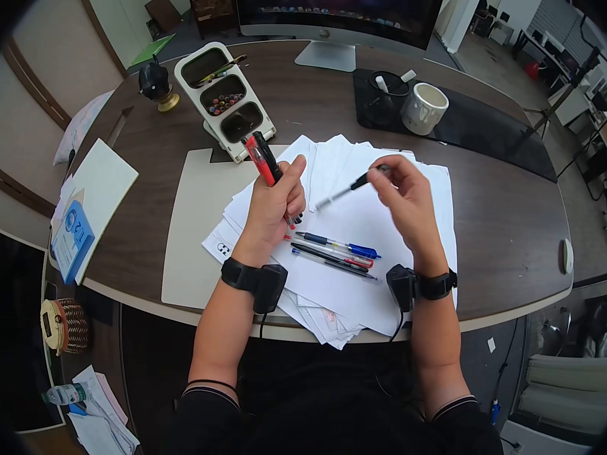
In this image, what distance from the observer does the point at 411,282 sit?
27.5cm

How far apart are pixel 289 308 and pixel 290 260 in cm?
7.7

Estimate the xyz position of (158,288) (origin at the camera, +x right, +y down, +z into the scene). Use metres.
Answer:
(-0.267, 0.111, 0.357)

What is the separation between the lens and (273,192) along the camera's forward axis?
0.941ft

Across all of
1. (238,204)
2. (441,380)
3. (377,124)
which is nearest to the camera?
(441,380)

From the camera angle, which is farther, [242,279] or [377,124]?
[377,124]

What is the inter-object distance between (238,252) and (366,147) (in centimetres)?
30.8

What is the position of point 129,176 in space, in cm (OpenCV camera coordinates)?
(-41.4, -12.3, 43.2)

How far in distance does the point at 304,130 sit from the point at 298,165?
218 mm

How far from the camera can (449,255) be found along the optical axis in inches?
14.46

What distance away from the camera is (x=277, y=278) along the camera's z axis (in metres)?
0.289

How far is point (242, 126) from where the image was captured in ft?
1.420

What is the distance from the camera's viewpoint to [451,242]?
37.2 centimetres

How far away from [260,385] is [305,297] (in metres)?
0.262

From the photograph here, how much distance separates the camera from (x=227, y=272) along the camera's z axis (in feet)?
0.989

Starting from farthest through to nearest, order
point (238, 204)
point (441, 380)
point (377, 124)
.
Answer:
point (377, 124), point (238, 204), point (441, 380)

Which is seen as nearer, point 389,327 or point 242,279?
point 242,279

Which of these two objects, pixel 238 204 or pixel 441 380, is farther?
pixel 238 204

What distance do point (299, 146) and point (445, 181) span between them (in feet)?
0.983

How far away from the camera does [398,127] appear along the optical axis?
46.6 centimetres

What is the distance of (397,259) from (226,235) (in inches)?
11.53

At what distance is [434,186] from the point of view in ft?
1.283

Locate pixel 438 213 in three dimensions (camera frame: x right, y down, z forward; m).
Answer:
(0.252, -0.027, 0.382)
